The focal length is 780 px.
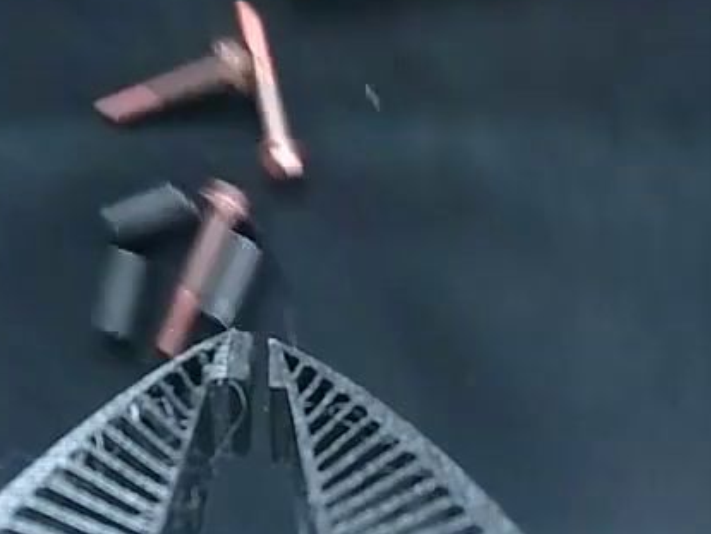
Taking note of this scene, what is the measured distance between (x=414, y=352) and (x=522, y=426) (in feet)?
0.158

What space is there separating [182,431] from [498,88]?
0.810ft

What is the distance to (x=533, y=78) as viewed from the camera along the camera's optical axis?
319 millimetres

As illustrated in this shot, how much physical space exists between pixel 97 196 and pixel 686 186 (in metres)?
0.246

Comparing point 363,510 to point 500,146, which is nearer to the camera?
point 363,510

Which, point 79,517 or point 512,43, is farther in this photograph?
point 512,43

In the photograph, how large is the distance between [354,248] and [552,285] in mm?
78

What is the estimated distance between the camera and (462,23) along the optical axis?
327mm

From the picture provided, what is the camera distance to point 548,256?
12.19 inches

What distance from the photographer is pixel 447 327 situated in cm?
31.5

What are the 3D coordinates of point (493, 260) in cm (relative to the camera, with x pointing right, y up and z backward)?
(5.4, 0.3, -31.3)

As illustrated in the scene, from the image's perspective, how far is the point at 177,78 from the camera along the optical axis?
33.8cm

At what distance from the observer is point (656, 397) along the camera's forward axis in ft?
0.974

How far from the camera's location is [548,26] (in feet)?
1.048

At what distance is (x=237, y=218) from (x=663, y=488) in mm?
190

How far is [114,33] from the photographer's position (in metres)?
0.361

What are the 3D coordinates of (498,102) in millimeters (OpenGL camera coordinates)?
(57, 67, -320)

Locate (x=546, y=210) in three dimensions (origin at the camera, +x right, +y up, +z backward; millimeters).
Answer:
(74, 22, -312)

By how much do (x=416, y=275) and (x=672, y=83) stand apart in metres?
0.120

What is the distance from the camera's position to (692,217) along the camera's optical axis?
30.1cm

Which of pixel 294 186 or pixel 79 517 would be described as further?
pixel 294 186
